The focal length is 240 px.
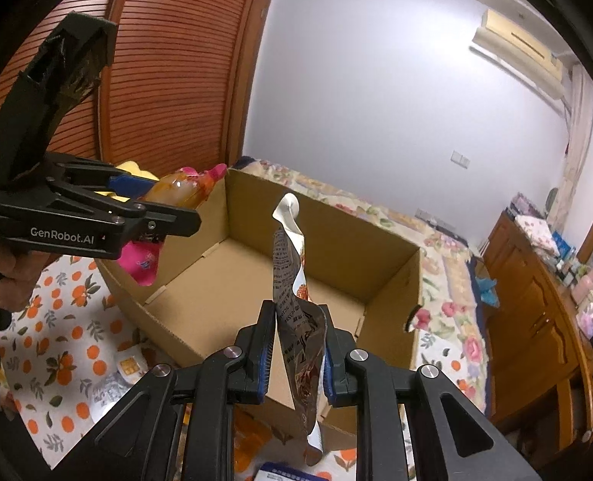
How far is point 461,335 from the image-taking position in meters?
0.65

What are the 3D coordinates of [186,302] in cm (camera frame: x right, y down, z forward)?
(-14.6, 8.2, 28.1)

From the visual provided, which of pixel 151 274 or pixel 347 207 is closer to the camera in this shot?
pixel 151 274

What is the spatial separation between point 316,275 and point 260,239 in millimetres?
106

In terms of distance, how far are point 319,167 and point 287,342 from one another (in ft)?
6.97

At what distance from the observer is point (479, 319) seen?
73.1 centimetres

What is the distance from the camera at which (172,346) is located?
0.15 m

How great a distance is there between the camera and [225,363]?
71 mm

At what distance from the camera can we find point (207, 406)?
5.1cm

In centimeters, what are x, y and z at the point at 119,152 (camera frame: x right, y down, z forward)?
(-64.4, -32.9, 63.4)

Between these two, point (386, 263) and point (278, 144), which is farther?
point (278, 144)

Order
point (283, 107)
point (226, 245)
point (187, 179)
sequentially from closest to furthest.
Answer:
point (187, 179) < point (226, 245) < point (283, 107)

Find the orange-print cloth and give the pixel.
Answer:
[52, 318]

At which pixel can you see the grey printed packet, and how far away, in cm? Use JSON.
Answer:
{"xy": [291, 284], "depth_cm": 10.3}

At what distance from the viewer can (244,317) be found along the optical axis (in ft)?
0.94

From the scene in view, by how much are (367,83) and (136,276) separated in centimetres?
201.2

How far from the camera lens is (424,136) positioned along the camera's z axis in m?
1.55

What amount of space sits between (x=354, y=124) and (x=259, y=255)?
1.78 metres

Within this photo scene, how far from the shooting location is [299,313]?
97 mm
